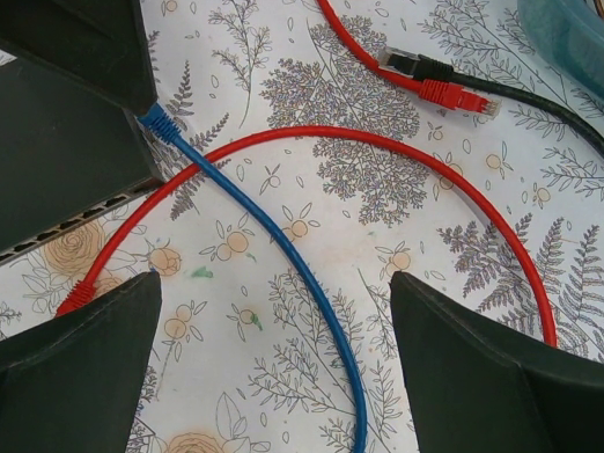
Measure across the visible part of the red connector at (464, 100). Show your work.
Physical size: about 4.3 cm
Opposite edges: (422, 86), (497, 111)
Apparent size = sqrt((497 - 422)^2 + (111 - 86)^2) = 79 px
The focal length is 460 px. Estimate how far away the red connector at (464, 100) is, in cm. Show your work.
Distance = focal length * physical size / apparent size = 460 * 4.3 / 79 = 25.0 cm
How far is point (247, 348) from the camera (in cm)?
25.8
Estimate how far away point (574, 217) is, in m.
0.258
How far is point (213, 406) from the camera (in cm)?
25.5
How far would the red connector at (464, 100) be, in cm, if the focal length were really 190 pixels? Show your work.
Distance = focal length * physical size / apparent size = 190 * 4.3 / 79 = 10.3 cm
